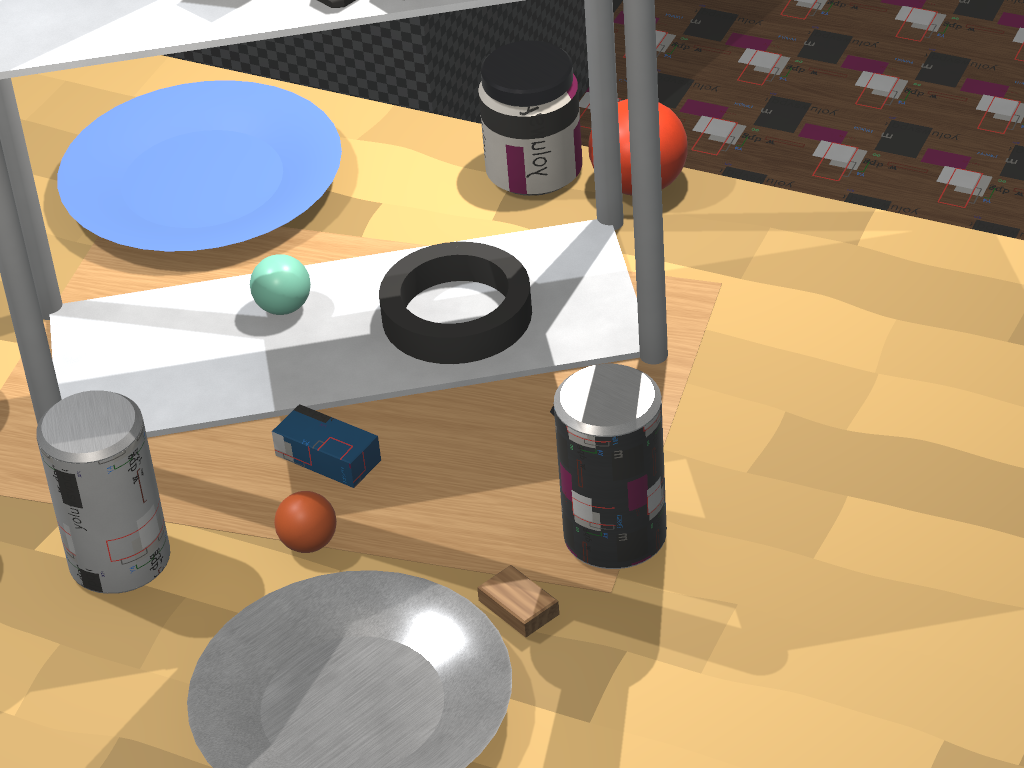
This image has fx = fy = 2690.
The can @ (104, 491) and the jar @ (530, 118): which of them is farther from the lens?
jar

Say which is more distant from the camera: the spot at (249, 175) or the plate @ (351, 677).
spot at (249, 175)

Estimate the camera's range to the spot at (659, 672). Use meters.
1.64

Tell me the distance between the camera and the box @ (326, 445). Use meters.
1.77

